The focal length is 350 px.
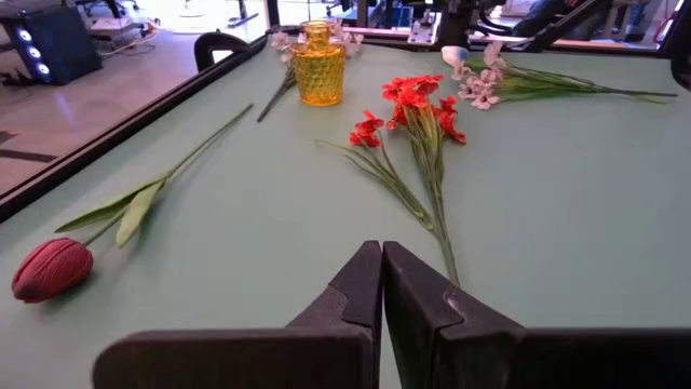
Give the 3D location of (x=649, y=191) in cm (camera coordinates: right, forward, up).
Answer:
(28.6, 32.9, 0.6)

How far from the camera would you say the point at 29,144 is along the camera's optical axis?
203.2 cm

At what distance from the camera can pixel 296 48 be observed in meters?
0.462

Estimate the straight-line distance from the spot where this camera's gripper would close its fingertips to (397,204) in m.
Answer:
0.213

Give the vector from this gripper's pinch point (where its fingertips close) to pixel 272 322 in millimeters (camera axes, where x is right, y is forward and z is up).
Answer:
(-60, 117, -62)

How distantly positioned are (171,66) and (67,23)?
750 millimetres

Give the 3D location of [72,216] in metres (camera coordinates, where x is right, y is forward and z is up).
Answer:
(-0.250, 0.313, -0.017)

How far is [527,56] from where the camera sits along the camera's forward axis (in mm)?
635

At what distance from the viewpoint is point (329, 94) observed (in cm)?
48.4

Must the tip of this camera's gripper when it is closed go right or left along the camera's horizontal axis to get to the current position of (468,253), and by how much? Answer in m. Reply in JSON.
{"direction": "right", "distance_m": 0.083}

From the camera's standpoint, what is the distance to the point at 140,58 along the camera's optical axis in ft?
10.502

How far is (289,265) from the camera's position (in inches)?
10.46

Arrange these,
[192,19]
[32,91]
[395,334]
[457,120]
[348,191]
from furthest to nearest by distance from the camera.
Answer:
[192,19]
[32,91]
[457,120]
[348,191]
[395,334]

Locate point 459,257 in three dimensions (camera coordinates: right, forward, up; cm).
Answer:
(8.5, 26.9, -4.6)

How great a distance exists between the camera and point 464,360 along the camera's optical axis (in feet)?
0.157

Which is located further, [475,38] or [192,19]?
[192,19]

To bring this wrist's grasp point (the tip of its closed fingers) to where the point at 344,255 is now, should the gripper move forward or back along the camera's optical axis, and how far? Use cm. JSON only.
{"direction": "forward", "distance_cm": 16.3}

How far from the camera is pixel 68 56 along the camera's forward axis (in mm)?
2743

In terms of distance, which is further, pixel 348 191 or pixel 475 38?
pixel 475 38

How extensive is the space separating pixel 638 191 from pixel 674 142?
5.20 inches

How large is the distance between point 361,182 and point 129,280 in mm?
211

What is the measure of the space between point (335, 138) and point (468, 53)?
381mm

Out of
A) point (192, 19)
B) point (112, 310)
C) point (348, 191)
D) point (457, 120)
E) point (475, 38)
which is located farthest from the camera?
point (192, 19)

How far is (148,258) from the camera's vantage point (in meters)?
0.273

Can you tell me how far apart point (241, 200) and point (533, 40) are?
2.011ft

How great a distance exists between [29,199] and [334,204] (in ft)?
0.938

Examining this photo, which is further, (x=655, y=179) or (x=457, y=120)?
(x=457, y=120)
